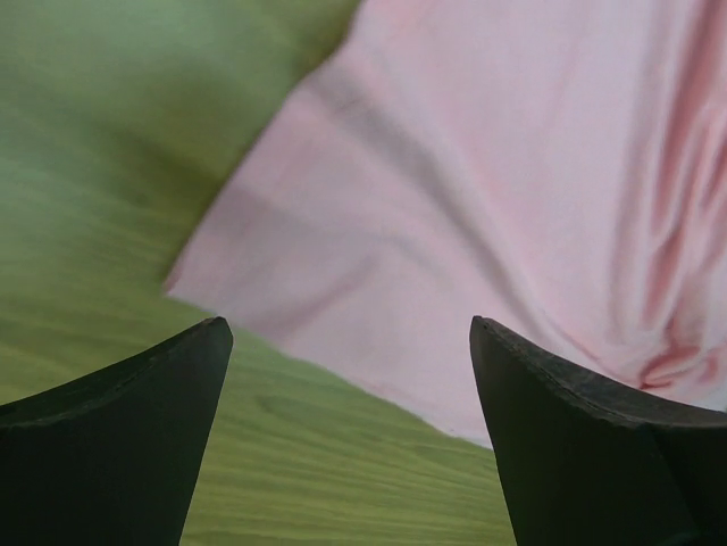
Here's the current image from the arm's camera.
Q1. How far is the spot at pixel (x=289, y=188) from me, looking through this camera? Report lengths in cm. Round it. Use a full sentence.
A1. Relative to the camera, the spot at pixel (x=289, y=188) sits at a depth of 19 cm.

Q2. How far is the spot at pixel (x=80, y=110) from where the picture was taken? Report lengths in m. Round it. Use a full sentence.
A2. In this image, the depth of the spot at pixel (x=80, y=110) is roughly 0.15 m.

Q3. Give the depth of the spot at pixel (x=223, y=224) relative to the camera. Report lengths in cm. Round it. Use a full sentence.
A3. The spot at pixel (x=223, y=224) has a depth from the camera of 19 cm.

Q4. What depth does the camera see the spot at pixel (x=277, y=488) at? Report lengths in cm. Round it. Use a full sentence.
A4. The estimated depth of the spot at pixel (x=277, y=488) from the camera is 26 cm.

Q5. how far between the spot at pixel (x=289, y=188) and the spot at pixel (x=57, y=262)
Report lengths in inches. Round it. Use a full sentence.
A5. Between the spot at pixel (x=289, y=188) and the spot at pixel (x=57, y=262), the distance is 4 in.

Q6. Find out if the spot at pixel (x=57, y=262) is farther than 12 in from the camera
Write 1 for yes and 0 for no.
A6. 0

